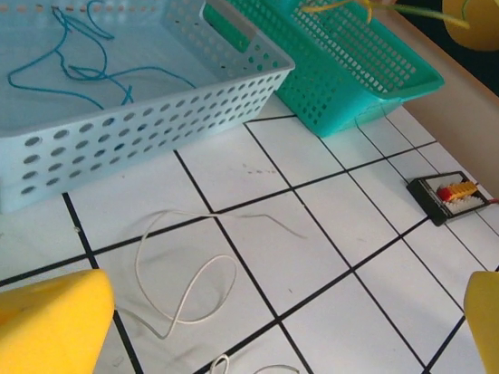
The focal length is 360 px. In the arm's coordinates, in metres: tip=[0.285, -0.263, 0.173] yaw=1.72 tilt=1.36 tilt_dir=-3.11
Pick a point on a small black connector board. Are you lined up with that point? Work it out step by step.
Small black connector board: pixel (447, 196)
Where the gripper would land if it went straight down: below the picture
Gap right in the picture ≈ 0.314 m
Gap up in the picture ≈ 0.282 m
Picture right, in the arm's axes = (cos(yaw), sin(yaw)) = (cos(1.72), sin(1.72)) = (-0.149, 0.989)
Picture up, in the arm's axes = (-sin(yaw), cos(yaw)) = (-0.989, -0.149)
Move = gap right * picture right + gap up * picture up = 0.314 * (-0.149, 0.989) + 0.282 * (-0.989, -0.149) = (-0.326, 0.269) m
New position = tip + move = (0.285, -0.263) + (-0.326, 0.269) = (-0.041, 0.006) m
Length of the move = sqrt((-0.326)^2 + 0.269^2) = 0.423 m
Lined up (within 0.02 m)? 0.423 >= 0.02, so no
